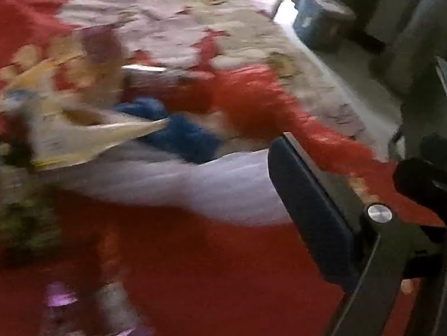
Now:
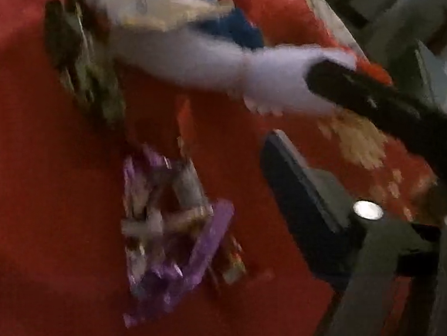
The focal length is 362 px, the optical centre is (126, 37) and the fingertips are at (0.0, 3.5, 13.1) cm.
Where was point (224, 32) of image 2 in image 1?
[168, 143]
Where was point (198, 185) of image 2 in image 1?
[122, 308]
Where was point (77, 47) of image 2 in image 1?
[6, 183]
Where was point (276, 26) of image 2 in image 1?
[239, 115]
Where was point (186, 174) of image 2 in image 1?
[110, 298]
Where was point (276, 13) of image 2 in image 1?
[237, 102]
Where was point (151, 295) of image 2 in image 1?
out of view
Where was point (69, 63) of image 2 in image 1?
out of view
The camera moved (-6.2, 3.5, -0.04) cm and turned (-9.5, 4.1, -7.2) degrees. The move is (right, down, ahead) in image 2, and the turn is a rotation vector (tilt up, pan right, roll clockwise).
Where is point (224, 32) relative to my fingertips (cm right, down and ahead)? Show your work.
Match in image 1: (168, 143)
Lens distortion: small
Corrected for the turn = (168, 143) rotated by (9.5, -4.1, 7.2) degrees = (132, 83)
Disparity in x = 132 − 224 = -92 px
Pixels from centre = 132 − 126 = 6 px
Depth = (focal length × move right − pixels from centre × move ahead) / disparity = (362 × (-6.2) − 6 × (-0.04)) / (-92) = (-2244.4 − (-0.24)) / (-92) = -2244.16 / (-92) = 24.4 cm
Right of the camera ≈ 6.8 cm
Down from the camera ≈ -0.3 cm
Offset = (right, down, depth) − fingertips = (6.8, -0.3, 24.4) − (0.0, 3.5, 13.1) = (6.8, -3.8, 11.3) cm
Would closing now pinch that exact spot? no
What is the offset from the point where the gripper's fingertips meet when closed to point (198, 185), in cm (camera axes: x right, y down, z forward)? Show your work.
Match in image 1: (122, 308)
Lens distortion: too large to triangulate
Depth by eye ≈ 15.8 cm
Right of the camera ≈ 3.4 cm
Down from the camera ≈ 7.0 cm
Offset = (right, down, depth) − fingertips = (3.4, 7.0, 15.8) − (0.0, 3.5, 13.1) = (3.4, 3.5, 2.7) cm
Would closing now pinch that exact spot? no
